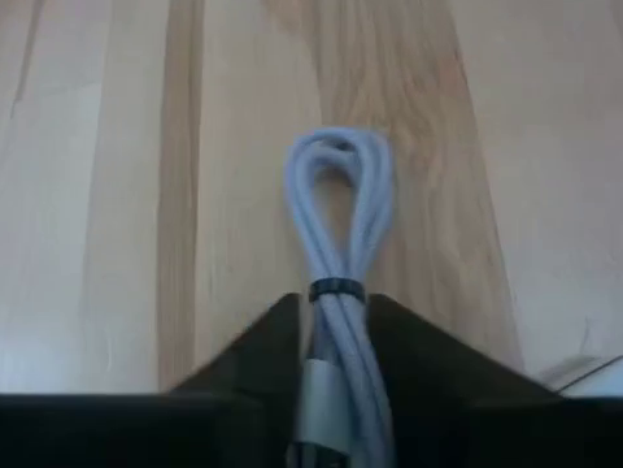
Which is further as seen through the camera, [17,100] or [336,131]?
[17,100]

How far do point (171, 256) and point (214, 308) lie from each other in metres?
0.023

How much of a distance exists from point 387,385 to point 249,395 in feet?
0.139

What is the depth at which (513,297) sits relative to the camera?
0.107 m

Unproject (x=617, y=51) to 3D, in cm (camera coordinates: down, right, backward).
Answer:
(-5.1, 8.5, -12.0)

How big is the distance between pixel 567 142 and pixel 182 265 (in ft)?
0.378

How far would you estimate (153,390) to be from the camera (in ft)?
0.390

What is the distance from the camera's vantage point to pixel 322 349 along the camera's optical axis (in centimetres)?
9.6

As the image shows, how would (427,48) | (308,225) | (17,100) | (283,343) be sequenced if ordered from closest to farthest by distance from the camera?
(283,343) → (308,225) → (427,48) → (17,100)

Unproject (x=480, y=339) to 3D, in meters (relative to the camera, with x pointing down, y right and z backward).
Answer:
(0.026, 0.042, -0.105)

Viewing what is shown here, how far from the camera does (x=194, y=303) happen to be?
0.408 ft

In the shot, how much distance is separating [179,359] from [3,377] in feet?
0.208

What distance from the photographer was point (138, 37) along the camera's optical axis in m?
0.164

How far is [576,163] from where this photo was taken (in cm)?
11.3

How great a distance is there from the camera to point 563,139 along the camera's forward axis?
0.380 ft

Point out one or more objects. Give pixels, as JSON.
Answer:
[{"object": "light grey coiled cable", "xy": [335, 195]}, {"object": "black tie", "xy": [336, 287]}]

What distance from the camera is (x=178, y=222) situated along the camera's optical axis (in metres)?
0.134
